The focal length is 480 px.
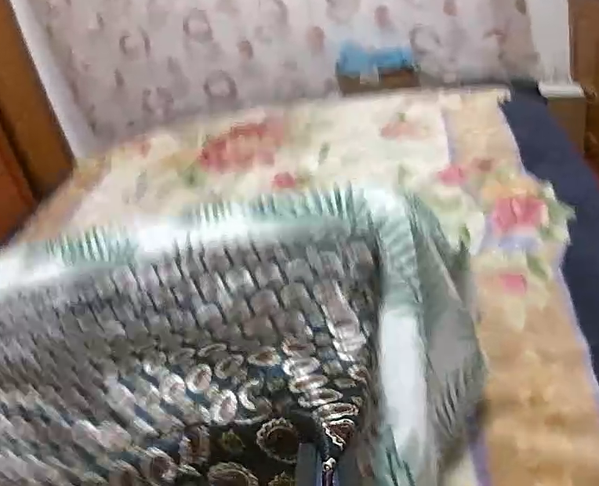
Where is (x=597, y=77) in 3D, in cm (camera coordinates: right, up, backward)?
(116.0, 71.9, -159.8)

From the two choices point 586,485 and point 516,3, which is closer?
point 586,485

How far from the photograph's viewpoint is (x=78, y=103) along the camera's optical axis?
2.212 m

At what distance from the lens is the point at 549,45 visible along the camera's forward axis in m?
1.802

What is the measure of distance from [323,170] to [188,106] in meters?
1.329

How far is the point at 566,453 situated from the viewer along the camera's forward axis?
0.414 metres

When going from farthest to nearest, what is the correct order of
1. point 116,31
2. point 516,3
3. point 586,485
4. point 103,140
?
point 103,140 > point 116,31 > point 516,3 > point 586,485

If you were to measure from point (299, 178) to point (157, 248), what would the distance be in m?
0.689

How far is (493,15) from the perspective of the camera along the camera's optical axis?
176.2cm

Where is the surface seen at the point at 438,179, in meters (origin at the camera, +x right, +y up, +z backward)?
(0.276, 0.133, -0.941)

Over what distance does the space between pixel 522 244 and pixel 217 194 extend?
68.3 centimetres

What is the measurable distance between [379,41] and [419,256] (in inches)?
71.54

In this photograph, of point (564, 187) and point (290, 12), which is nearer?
point (564, 187)

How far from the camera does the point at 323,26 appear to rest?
1.930 m

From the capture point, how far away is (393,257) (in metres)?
0.329

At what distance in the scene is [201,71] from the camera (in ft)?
6.863

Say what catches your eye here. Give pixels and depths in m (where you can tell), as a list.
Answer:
- cloth (100, 377)
- floral cover (335, 157): 1.137 m

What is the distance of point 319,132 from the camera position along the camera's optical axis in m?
1.284
